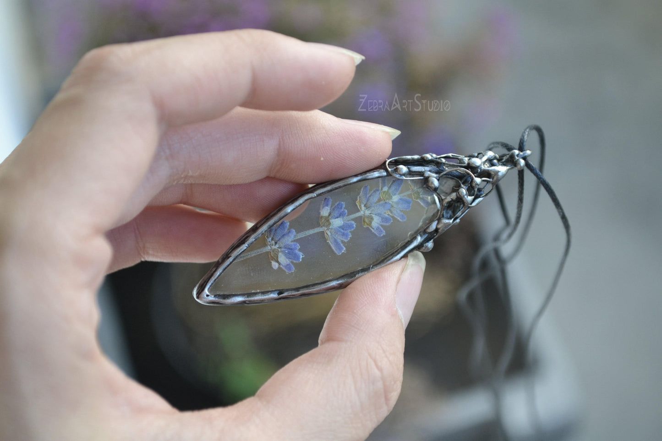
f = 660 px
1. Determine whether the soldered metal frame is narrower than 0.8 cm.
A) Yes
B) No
B
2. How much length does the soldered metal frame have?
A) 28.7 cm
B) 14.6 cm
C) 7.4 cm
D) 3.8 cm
C
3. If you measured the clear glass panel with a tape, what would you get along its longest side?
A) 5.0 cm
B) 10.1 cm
A
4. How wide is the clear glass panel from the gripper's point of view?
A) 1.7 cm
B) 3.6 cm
A
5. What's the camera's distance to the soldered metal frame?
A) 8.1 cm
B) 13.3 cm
B
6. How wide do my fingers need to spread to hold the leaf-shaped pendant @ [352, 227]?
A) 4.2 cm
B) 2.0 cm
B
